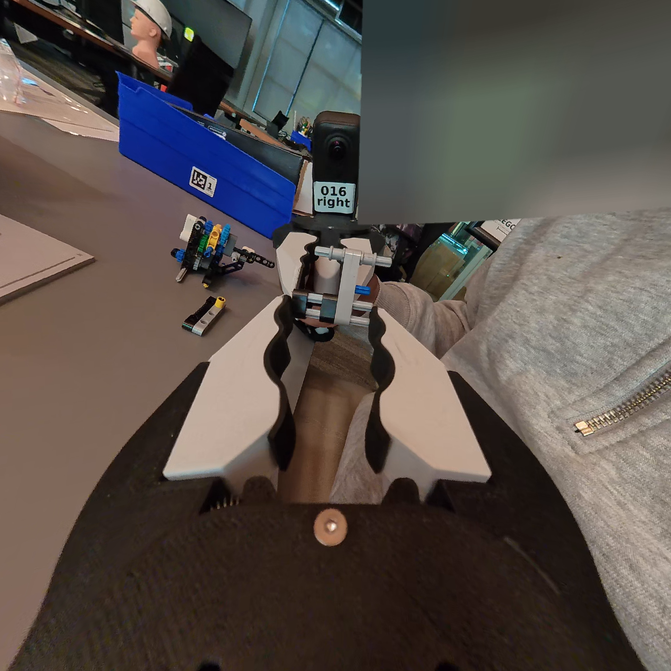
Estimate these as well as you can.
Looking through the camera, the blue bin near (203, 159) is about 44 centimetres away.
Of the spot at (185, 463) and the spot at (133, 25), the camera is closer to the spot at (185, 463).
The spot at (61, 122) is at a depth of 42 centimetres.
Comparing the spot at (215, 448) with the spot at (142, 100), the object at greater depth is the spot at (142, 100).
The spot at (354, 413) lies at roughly 25 centimetres from the camera.
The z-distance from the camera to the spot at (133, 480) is 6 centimetres.
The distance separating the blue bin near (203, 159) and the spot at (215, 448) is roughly 51 centimetres.
